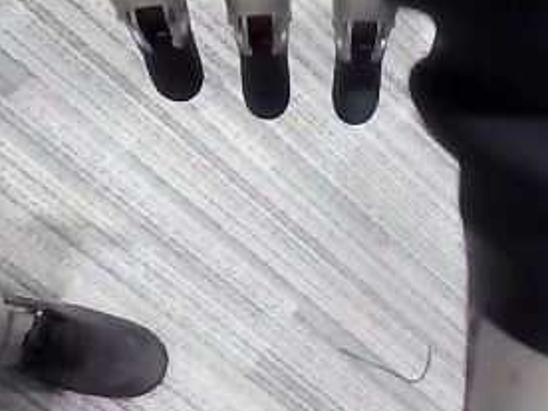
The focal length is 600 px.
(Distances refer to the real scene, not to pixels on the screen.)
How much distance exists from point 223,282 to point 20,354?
17.7 centimetres

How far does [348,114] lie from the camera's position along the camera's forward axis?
0.619ft

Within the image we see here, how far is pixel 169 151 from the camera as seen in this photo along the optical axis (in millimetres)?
573

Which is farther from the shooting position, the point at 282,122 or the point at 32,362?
the point at 282,122

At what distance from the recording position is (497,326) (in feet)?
0.254

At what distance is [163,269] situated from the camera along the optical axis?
552mm

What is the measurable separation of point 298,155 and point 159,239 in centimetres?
16.2

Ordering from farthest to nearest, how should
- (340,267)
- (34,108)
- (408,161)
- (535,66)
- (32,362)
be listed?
1. (408,161)
2. (340,267)
3. (34,108)
4. (32,362)
5. (535,66)

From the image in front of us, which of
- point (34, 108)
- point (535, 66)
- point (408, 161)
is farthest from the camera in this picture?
point (408, 161)

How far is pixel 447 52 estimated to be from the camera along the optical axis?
0.222 ft

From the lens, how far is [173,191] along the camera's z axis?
22.37 inches

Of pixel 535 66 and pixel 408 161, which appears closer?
pixel 535 66

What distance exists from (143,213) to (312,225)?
16.3 centimetres

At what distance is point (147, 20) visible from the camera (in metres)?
0.149

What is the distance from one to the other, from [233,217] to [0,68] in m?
0.230

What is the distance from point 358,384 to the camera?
1.920 ft

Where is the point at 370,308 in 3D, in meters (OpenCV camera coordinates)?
(0.100, 0.107, 0.605)

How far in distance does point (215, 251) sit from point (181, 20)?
42.4 cm

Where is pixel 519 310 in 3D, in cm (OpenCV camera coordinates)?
(3.1, 1.3, 7.3)

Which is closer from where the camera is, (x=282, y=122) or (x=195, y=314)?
(x=195, y=314)

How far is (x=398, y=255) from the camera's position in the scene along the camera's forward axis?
626 millimetres

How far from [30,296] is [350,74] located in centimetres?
42.5

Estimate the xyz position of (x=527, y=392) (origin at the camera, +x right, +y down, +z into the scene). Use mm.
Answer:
(35, 25, 77)
